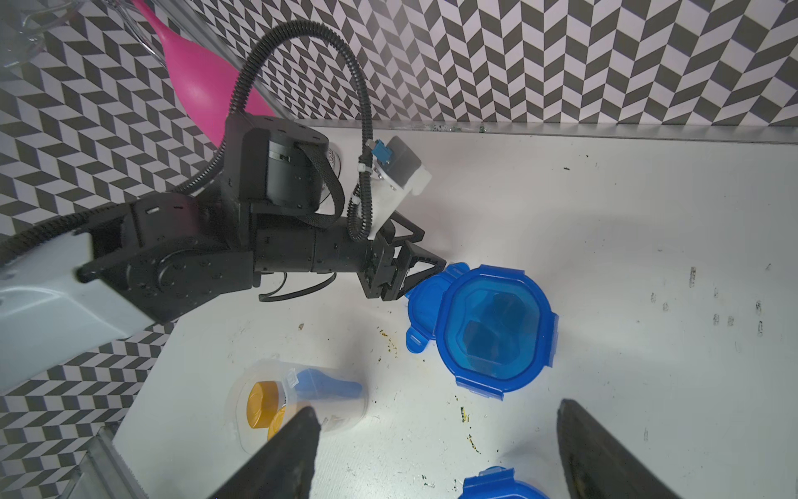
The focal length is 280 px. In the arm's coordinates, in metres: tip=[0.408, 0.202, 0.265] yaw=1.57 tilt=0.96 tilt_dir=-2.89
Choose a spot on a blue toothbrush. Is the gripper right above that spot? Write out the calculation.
Blue toothbrush: pixel (328, 386)
Spot straight below the gripper: (500, 412)
Gap right in the image ~ -0.175 m
Gap up in the image ~ 0.021 m
Image right, in the arm's axes = (cos(yaw), sin(yaw)) = (cos(1.57), sin(1.57)) = (0.001, 1.000)
Image up, in the arm's axes = (-sin(yaw), cos(yaw)) = (-1.000, 0.001)
Move = gap right * image right + gap up * image up = -0.175 * (0.001, 1.000) + 0.021 * (-1.000, 0.001) = (-0.021, -0.175) m
Target = tip + move = (0.408, 0.202) + (-0.021, -0.175) = (0.387, 0.027) m
Length of the move = sqrt((-0.021)**2 + (-0.175)**2) = 0.176 m
Lined up (within 0.02 m)? 0.176 >= 0.02, so no
